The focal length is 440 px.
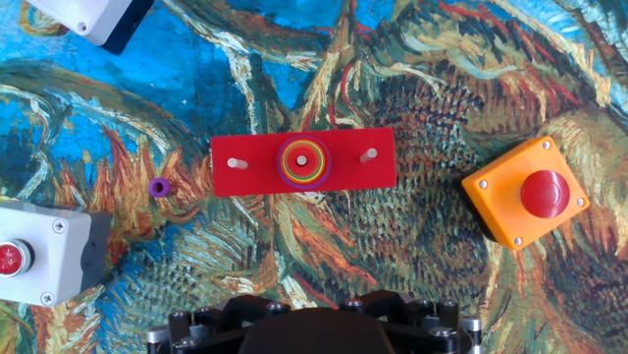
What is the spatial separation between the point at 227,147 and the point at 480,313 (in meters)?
0.297

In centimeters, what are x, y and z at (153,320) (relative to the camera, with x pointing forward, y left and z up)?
(43.7, 16.1, -13.4)

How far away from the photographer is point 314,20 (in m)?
0.433

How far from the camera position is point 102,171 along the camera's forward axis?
1.428 feet

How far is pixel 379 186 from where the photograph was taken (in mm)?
430

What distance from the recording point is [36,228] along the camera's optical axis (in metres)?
0.350

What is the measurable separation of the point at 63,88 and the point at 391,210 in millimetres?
341

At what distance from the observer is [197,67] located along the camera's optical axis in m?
0.433

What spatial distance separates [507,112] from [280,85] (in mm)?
225

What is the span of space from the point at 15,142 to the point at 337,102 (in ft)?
1.037

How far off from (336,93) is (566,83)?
0.227 m

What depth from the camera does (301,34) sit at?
43.3cm

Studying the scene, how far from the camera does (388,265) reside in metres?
0.439

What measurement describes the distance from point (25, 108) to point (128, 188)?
0.413 feet

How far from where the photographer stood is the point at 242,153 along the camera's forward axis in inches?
16.82

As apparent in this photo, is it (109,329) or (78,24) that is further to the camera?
(109,329)

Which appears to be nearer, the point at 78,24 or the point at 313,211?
the point at 78,24

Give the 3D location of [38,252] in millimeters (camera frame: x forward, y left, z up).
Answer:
(352, 221, -55)

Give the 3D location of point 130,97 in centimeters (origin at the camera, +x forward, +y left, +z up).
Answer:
(43.3, 18.2, 8.3)

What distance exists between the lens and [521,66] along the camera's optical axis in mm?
437
